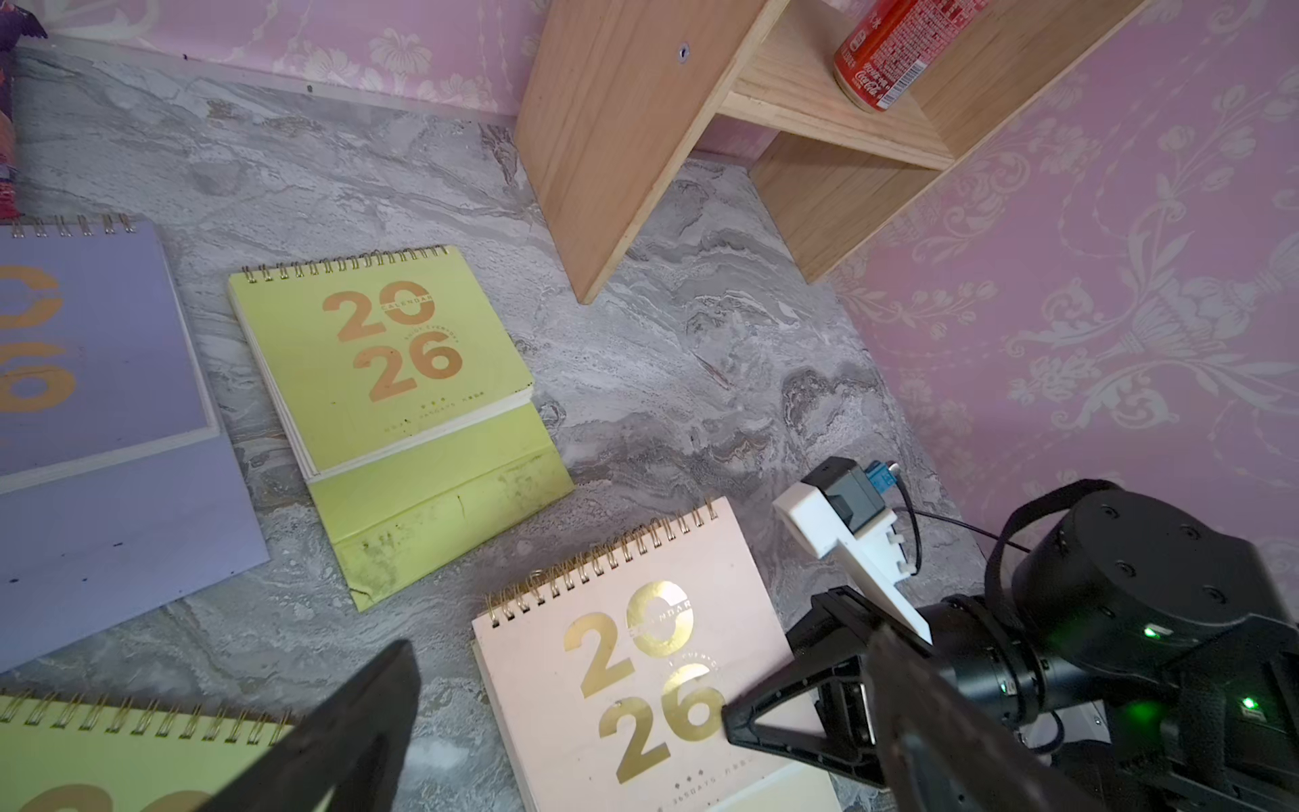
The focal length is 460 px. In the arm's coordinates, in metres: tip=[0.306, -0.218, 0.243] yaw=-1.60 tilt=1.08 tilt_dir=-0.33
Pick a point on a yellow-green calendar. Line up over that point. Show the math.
Yellow-green calendar: pixel (394, 370)
Where the gripper would land: (451, 675)
Gap right in the image ≈ -0.074 m
Gap up in the image ≈ 0.171 m
Image right, in the arm's axes = (cos(yaw), sin(yaw)) = (cos(-1.60), sin(-1.60)) = (-0.029, -1.000)
Image up, in the arm's axes = (-sin(yaw), cos(yaw)) = (1.000, -0.029)
Move = gap right × image right + gap up × image up = -0.074 × (-0.029, -1.000) + 0.171 × (1.000, -0.029) = (0.173, 0.069) m
New position = tip + move = (0.306, -0.218) + (0.173, 0.069) = (0.479, -0.149) m
Distance to move = √(0.173² + 0.069²) = 0.186 m
Lined up to begin with (within 0.02 m)? 0.186 ≥ 0.02, so no
